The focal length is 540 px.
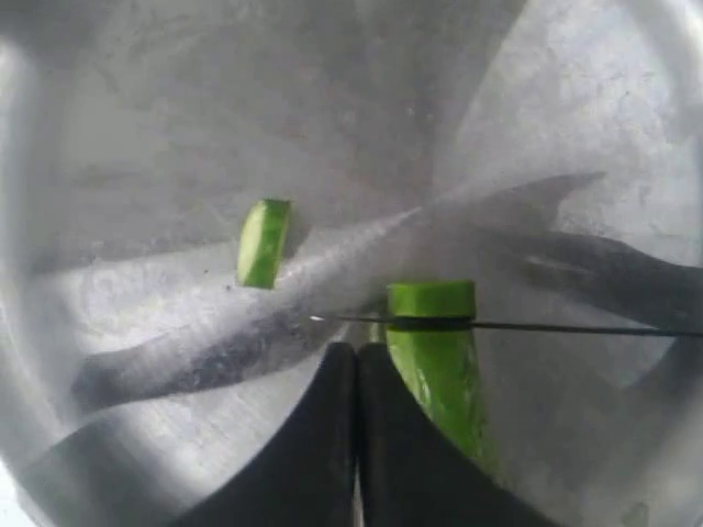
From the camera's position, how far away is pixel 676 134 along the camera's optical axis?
0.619ft

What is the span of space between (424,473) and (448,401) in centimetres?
7.3

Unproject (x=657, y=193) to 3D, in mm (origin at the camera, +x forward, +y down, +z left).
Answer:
(185, -16, -104)

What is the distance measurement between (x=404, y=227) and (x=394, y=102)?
3.9 centimetres

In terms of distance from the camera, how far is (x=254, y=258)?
141 mm

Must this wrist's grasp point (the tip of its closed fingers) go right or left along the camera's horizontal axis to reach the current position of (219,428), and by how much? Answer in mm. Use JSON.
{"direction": "left", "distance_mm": 38}

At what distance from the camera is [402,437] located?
0.261ft

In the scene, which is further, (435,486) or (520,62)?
(520,62)

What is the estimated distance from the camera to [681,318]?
18.3 cm

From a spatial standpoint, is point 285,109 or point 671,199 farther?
point 671,199

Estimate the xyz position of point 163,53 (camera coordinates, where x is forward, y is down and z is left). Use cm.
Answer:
(15.3, -5.2, 5.2)

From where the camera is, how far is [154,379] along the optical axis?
147mm

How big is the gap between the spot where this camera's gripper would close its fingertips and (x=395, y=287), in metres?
0.039

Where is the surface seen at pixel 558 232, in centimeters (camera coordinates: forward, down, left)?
(17.6, -0.2, -6.7)

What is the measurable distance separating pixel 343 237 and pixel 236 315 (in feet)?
0.125

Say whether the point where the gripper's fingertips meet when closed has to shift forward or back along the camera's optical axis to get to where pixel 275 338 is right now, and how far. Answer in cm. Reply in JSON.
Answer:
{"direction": "forward", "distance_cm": 3.5}

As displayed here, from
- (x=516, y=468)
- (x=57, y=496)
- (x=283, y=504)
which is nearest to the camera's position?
(x=283, y=504)

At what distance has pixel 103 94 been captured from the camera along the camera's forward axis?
0.149 meters

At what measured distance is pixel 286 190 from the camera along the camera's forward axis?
158mm

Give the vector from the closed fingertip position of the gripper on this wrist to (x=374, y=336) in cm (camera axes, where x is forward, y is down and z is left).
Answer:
(4.0, -0.3, -0.6)

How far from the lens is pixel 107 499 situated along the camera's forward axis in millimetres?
140

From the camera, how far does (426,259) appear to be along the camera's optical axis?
6.52 inches

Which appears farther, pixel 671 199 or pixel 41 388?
pixel 671 199

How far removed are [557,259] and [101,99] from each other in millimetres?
144

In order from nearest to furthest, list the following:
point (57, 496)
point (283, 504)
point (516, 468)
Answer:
1. point (283, 504)
2. point (57, 496)
3. point (516, 468)

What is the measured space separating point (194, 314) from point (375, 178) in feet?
0.215

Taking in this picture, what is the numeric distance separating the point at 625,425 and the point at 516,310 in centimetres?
5.3
